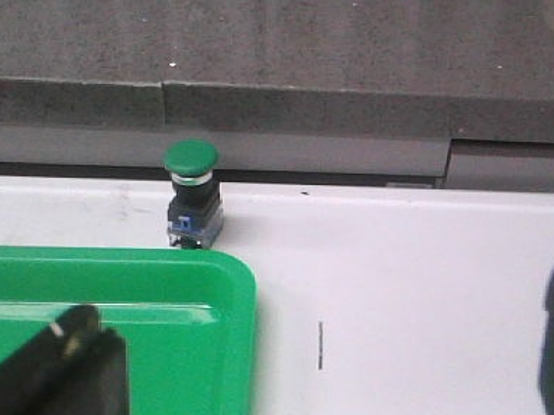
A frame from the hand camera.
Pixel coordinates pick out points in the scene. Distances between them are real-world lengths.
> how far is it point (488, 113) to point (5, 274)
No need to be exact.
36 centimeters
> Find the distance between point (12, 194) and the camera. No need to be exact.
57 centimeters
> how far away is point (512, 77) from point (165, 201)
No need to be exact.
29 centimeters
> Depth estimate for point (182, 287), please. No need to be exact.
48 centimeters
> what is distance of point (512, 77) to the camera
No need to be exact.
54 centimeters
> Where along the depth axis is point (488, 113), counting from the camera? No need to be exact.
53 centimeters
